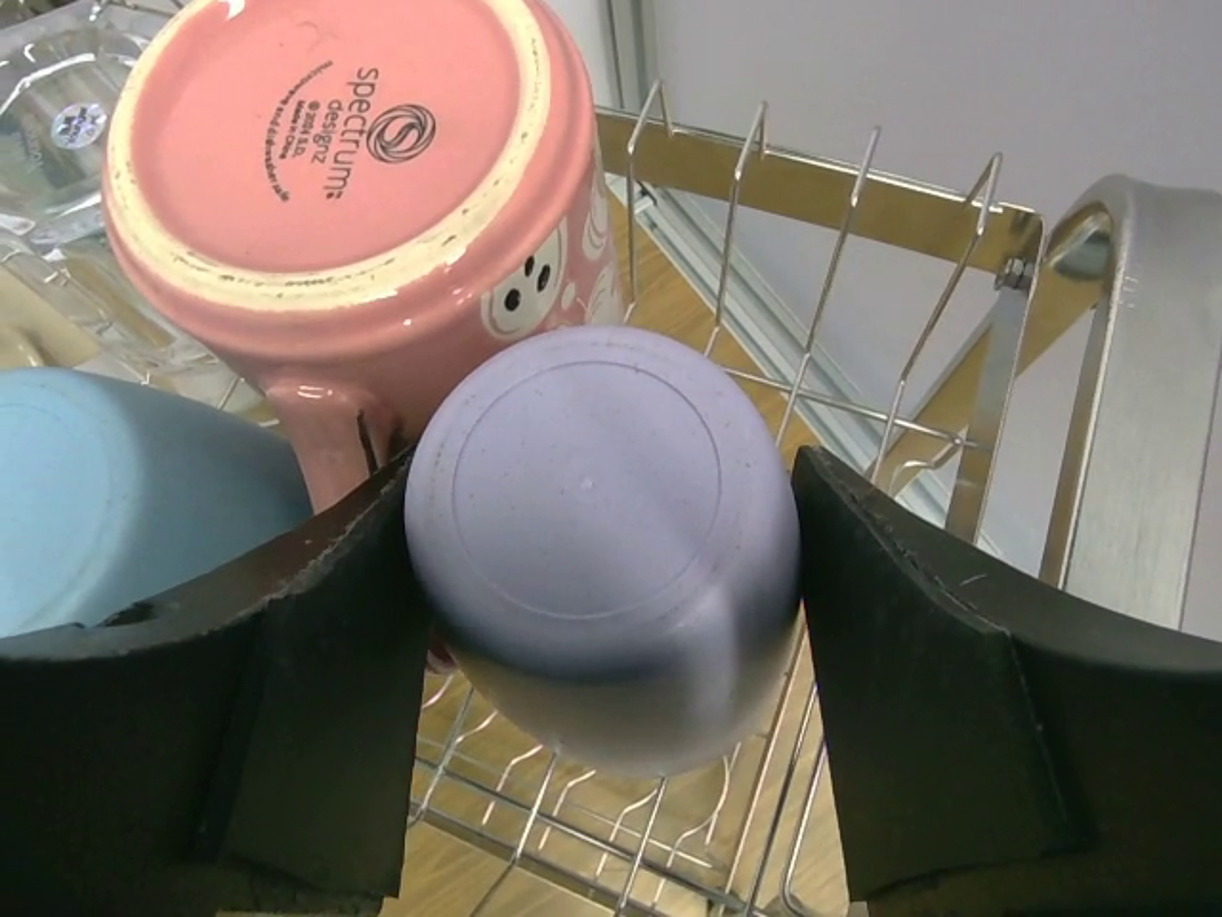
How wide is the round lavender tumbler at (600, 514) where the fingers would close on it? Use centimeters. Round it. About 6 centimeters across.
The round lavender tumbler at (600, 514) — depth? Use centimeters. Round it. 11 centimeters from the camera.
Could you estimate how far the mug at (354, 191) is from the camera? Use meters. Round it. I'd say 0.11 meters.
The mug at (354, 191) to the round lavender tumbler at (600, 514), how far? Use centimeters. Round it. I'd say 6 centimeters.
